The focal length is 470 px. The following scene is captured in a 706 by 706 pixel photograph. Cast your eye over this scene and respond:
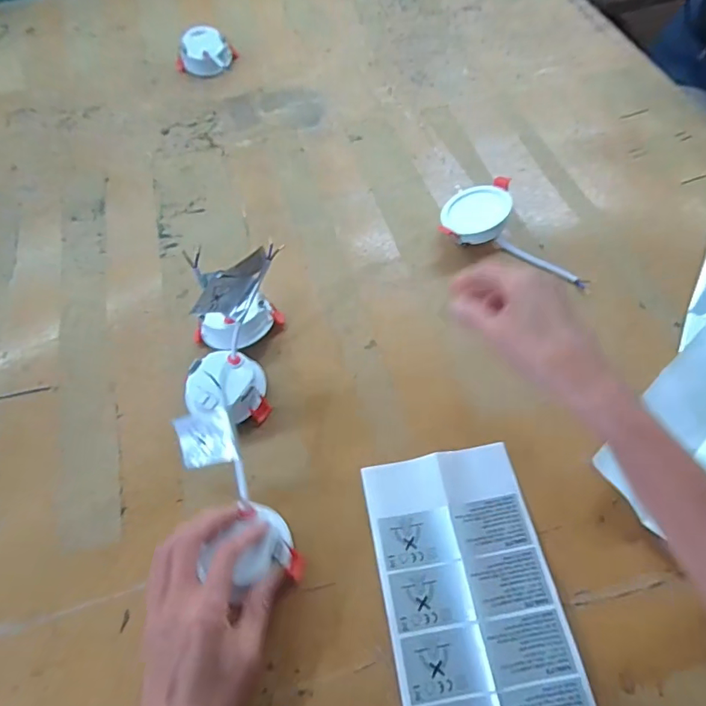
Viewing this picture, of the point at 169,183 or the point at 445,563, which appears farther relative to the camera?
the point at 169,183

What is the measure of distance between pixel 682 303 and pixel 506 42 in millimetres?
482

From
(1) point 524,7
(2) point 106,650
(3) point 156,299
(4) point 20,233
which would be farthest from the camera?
(1) point 524,7

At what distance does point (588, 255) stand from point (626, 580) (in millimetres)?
315

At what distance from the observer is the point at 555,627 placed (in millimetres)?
342

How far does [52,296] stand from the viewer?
509 millimetres

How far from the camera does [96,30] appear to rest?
76.4cm

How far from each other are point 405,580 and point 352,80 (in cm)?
64.3

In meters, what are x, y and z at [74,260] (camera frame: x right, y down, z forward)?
(-0.315, -0.104, 0.536)

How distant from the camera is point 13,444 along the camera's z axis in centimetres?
44.3

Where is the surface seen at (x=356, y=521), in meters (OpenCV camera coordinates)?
(0.003, 0.138, 0.390)

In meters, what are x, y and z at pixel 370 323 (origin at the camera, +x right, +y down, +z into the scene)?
(0.017, -0.030, 0.482)

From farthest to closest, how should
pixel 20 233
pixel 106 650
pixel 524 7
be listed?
pixel 524 7, pixel 20 233, pixel 106 650

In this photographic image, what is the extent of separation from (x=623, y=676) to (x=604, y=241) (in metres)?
0.40

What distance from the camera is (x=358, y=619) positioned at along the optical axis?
1.158 feet

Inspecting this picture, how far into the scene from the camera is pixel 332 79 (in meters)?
0.68

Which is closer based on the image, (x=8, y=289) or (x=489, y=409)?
(x=489, y=409)

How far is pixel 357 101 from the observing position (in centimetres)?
65.1

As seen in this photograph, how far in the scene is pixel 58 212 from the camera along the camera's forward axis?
57.0cm

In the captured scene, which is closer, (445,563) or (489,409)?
(445,563)

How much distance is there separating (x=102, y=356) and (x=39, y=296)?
11.7 centimetres

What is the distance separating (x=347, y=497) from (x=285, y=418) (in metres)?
0.09

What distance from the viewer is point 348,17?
0.75 meters
